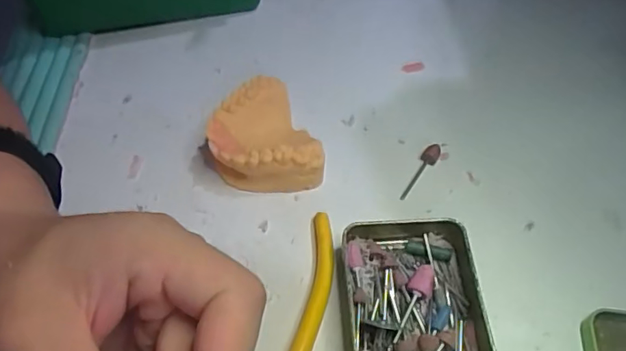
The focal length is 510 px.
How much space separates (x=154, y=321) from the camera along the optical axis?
16.9cm

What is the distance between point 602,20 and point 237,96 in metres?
0.311

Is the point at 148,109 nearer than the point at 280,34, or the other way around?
the point at 148,109

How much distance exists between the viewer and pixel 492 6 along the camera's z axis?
1.376ft

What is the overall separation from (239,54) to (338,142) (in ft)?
0.348

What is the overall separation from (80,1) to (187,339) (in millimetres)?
284

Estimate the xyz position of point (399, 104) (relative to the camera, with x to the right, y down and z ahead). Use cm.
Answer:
(5.9, -4.8, 35.1)

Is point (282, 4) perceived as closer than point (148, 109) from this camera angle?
No

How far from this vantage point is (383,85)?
36.1 cm

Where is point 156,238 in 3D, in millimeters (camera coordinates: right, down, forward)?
(-51, 21, 164)

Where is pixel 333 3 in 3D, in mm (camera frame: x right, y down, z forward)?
(16, -135, 411)

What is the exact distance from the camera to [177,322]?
6.49 inches

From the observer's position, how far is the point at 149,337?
0.580 ft

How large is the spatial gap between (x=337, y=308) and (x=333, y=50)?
0.199 m

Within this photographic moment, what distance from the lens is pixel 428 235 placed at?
279mm

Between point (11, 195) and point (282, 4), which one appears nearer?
point (11, 195)

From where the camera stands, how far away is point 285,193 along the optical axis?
307mm

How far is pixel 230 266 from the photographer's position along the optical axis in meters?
0.157

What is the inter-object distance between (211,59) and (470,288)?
23.7cm

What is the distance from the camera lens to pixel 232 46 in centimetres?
38.2

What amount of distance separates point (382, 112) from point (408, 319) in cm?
14.6

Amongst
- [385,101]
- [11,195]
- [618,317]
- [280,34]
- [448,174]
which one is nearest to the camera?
[11,195]

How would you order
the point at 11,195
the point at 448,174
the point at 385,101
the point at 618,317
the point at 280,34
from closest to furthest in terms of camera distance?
the point at 11,195 < the point at 618,317 < the point at 448,174 < the point at 385,101 < the point at 280,34
